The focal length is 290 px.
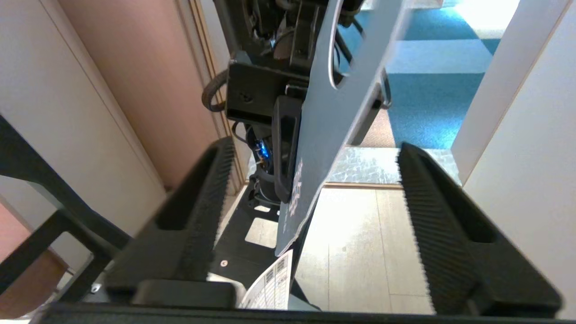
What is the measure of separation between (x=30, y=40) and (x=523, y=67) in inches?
49.90

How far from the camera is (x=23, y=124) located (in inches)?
26.52

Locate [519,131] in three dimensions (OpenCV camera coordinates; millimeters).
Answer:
(577, -75, 712)

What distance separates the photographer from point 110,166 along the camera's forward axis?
0.949m

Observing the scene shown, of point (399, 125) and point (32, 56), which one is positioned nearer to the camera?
point (32, 56)

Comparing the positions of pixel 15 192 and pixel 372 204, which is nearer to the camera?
pixel 15 192

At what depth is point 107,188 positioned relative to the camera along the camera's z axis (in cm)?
93.6

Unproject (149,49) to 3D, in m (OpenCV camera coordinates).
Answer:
(-0.400, -0.324, 0.834)

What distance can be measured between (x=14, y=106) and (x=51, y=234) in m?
0.689

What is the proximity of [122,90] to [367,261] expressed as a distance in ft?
3.286

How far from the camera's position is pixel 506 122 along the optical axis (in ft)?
2.659

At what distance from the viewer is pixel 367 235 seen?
1.069 m

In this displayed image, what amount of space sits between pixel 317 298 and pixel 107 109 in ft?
3.005

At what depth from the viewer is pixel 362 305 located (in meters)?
0.902

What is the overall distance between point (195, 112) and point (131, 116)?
24.5 centimetres

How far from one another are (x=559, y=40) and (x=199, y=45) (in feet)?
2.833

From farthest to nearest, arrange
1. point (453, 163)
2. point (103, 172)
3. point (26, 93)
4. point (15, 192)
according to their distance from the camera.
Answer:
point (453, 163) → point (103, 172) → point (26, 93) → point (15, 192)

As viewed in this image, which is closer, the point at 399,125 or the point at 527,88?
the point at 527,88

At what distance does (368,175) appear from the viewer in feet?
4.196

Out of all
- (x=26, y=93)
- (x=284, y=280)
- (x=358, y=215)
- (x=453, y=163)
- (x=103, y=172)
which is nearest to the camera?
(x=284, y=280)

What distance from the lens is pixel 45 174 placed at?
0.522ft

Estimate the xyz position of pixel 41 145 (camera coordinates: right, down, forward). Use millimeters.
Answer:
(-618, -41, 722)

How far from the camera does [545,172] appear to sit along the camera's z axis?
54.8 centimetres
